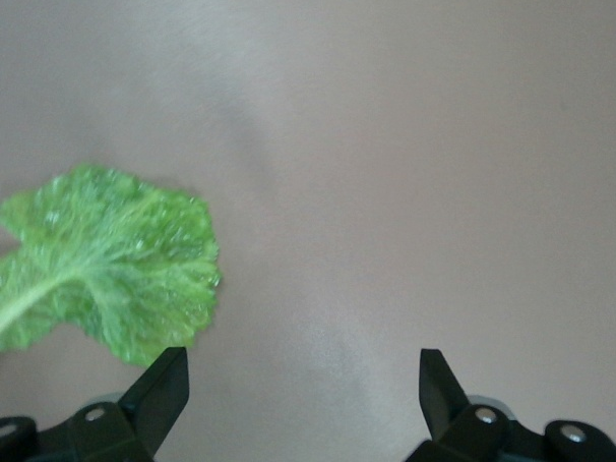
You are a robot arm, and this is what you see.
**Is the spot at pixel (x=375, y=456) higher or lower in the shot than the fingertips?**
In the shot, the spot at pixel (x=375, y=456) appears lower than the fingertips.

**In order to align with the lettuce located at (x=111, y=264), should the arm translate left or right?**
To bring the tool in line with the lettuce located at (x=111, y=264), nudge it left.

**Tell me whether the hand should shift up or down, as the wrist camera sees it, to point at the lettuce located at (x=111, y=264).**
The gripper, to aim squarely at the lettuce located at (x=111, y=264), must move in the image up.

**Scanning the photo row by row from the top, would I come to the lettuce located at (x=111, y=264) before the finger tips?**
Yes.

